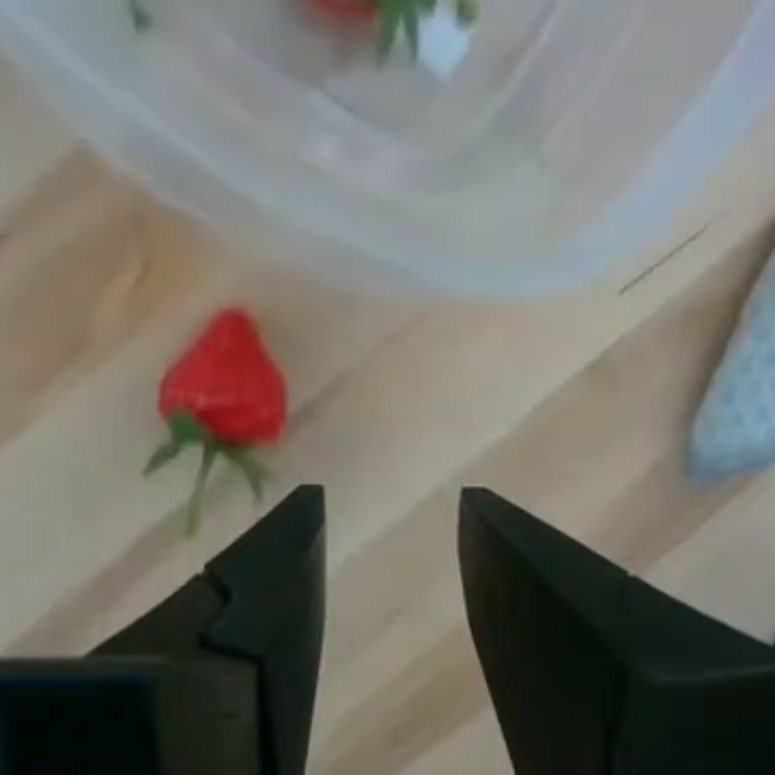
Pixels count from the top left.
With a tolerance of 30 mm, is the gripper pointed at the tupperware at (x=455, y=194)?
no

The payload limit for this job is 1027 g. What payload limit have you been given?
1027 g

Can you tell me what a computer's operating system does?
It manages the computer's hardware and lets other programs run on it.

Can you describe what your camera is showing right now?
My open black gripper is above a wooden surface with a red strawberry on it, a translucent container holding more red fruit at the top, and a bluish-grey patterned item at the right edge.

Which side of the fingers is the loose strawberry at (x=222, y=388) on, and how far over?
41 mm left

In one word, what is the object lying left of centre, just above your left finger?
Strawberry

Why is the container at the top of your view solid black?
It isn't black; it's translucent and whitish.

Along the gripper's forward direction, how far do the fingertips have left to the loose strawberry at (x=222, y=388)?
88 mm

